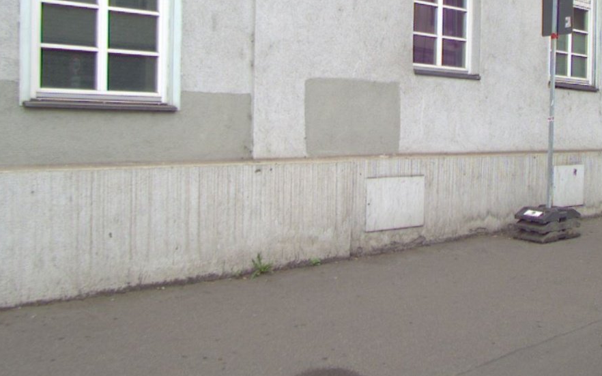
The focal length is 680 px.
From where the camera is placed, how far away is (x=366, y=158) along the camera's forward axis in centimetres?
668

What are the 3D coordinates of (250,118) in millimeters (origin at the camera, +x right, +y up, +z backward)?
(-446, 603, -6066)

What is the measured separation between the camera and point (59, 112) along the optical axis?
5159 millimetres

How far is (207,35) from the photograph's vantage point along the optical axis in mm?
5788

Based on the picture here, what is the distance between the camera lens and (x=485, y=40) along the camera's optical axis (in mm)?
7759

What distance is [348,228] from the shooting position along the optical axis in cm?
660

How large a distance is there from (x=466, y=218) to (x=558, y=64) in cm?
286

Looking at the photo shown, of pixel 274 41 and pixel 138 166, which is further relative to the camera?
pixel 274 41

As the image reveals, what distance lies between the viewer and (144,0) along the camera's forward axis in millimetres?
5546

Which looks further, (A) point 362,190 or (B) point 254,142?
(A) point 362,190

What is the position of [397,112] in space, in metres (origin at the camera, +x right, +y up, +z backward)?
(1.02, 0.77, -7.03)

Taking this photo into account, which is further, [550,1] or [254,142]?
[550,1]

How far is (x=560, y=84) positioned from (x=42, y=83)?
6.43 m

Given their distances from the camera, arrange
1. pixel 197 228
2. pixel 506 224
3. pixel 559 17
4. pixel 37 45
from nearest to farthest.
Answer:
pixel 37 45
pixel 197 228
pixel 559 17
pixel 506 224

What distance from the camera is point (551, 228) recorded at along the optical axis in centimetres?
743

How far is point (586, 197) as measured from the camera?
8986mm

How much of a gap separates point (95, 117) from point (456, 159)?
3939mm

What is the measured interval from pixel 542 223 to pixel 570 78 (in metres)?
2.53

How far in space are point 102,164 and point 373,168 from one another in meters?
2.67

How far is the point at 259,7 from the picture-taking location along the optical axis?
601 cm

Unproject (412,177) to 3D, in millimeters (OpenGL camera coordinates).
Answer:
(1180, 114, -7095)

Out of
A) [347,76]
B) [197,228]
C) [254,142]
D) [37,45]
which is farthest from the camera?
[347,76]

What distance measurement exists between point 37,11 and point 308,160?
2532mm
